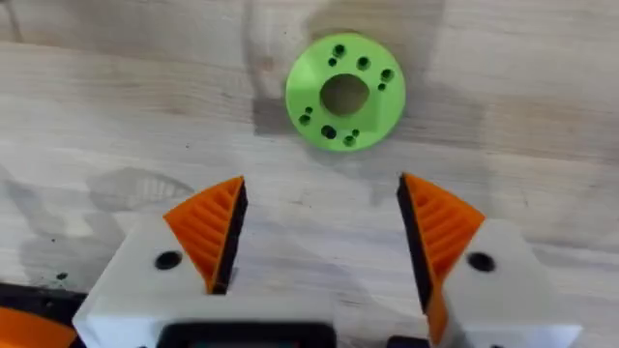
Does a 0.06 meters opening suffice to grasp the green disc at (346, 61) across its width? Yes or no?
no
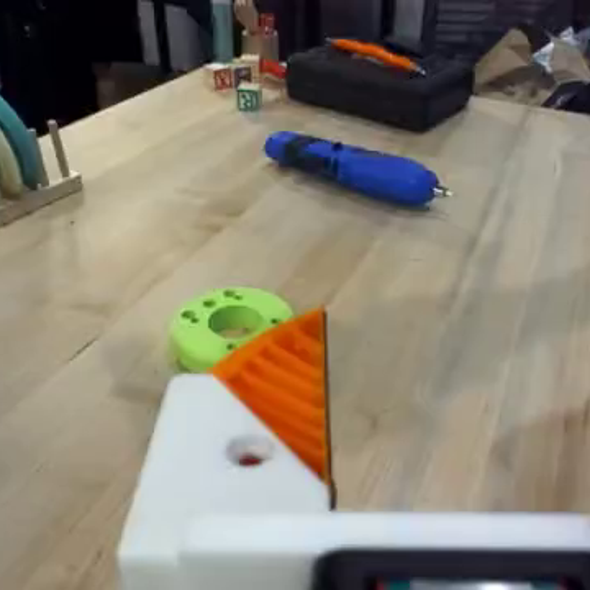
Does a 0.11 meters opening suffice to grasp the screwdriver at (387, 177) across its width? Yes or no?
yes
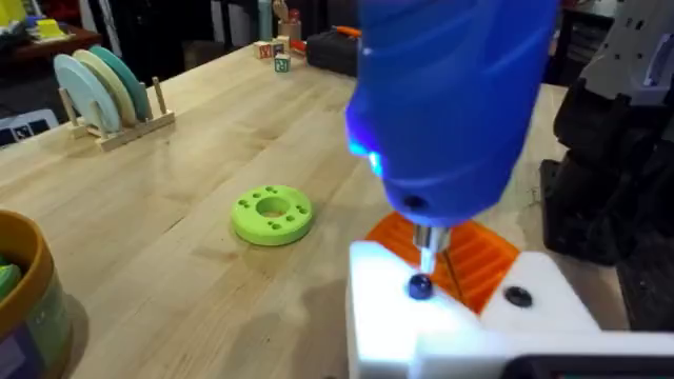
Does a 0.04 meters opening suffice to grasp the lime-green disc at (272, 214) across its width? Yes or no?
no
